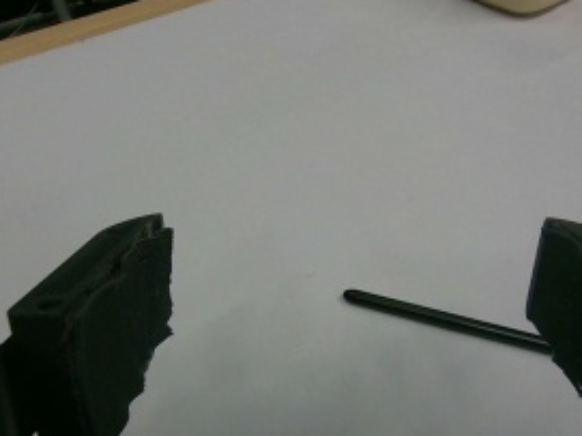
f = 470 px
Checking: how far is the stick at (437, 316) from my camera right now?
The depth is 18.2 cm.

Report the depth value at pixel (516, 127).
About 26.6 cm from the camera.

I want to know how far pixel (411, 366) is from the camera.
Its depth is about 17.0 cm.

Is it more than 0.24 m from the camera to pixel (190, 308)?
No

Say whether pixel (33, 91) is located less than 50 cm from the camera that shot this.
Yes

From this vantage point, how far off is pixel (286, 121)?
28.3 cm.

